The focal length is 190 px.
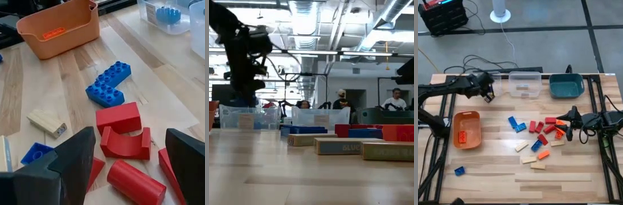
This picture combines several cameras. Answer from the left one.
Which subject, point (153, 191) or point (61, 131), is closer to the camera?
point (153, 191)

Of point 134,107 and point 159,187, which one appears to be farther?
point 134,107

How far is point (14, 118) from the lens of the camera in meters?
0.354

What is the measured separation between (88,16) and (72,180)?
569mm

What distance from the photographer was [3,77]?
18.90 inches

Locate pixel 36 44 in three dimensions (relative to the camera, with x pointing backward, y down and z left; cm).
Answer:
(-45.6, -13.9, 15.7)

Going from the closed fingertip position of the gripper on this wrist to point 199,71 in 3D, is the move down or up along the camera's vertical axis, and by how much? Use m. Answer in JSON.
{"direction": "up", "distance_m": 0.075}

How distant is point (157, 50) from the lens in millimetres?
402

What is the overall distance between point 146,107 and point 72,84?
169 millimetres

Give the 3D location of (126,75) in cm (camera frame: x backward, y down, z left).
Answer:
(-35.8, -5.1, -4.7)

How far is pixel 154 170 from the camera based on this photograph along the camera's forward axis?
218 mm

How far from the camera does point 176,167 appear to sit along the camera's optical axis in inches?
3.56

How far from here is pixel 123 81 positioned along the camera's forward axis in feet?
1.167

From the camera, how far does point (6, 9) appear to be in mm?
853

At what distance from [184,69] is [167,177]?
213mm

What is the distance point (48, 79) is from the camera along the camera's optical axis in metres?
0.424

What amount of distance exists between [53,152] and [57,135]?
0.227 metres

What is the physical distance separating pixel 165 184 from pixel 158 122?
0.089 meters

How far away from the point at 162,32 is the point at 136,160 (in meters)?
0.349

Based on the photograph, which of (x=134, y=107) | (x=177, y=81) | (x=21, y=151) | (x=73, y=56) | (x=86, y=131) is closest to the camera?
(x=86, y=131)

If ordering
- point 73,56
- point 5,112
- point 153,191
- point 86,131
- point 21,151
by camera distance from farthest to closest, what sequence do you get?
point 73,56
point 5,112
point 21,151
point 153,191
point 86,131

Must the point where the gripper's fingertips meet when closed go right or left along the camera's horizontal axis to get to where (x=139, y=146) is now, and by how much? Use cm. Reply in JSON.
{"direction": "right", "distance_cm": 2.8}

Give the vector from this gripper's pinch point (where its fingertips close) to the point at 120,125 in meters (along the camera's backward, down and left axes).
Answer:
(-0.145, 0.011, -0.007)

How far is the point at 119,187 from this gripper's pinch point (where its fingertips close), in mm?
114

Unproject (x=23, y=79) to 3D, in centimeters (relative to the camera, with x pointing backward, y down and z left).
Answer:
(-45.0, -5.2, 18.5)

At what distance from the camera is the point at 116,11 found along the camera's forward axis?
2.091 feet

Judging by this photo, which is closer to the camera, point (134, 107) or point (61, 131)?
point (134, 107)
